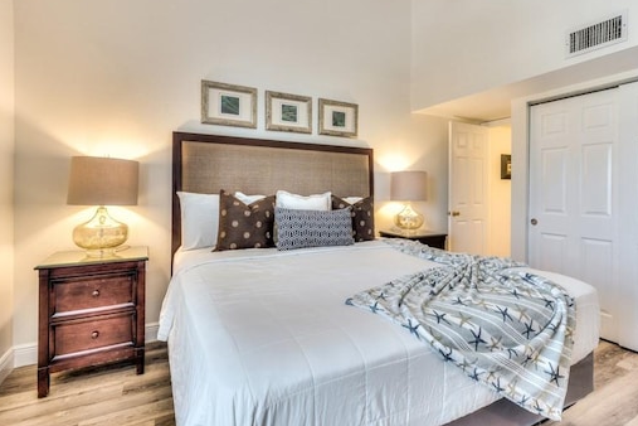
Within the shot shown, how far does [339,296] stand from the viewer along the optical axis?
4.76ft

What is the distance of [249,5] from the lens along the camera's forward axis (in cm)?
293

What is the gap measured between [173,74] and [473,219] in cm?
369

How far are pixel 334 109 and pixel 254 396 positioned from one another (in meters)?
2.96

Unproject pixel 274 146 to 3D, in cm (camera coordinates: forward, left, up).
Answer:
(307, 40, 62)

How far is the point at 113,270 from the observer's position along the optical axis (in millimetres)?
2106

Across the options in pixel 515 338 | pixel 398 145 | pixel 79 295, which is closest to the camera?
pixel 515 338

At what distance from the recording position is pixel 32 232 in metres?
2.39

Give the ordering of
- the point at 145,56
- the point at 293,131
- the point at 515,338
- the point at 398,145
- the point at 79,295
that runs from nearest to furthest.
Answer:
the point at 515,338 → the point at 79,295 → the point at 145,56 → the point at 293,131 → the point at 398,145

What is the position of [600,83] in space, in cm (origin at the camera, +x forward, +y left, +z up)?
(257, -231, 106)

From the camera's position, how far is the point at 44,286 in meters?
1.95

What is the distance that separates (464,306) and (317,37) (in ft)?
9.70

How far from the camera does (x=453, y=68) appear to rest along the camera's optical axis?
3290mm

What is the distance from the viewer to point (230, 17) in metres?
2.87

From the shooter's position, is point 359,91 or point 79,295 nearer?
point 79,295

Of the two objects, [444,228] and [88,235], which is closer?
[88,235]

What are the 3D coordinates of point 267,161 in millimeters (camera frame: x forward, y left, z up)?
(3025, 467, 475)

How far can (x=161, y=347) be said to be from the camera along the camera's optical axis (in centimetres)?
264

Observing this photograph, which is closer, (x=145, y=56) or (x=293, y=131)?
(x=145, y=56)

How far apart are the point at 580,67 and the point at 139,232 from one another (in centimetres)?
364

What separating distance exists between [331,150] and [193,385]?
2.59 metres

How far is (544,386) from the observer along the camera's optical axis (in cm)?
128

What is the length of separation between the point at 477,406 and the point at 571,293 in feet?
2.53
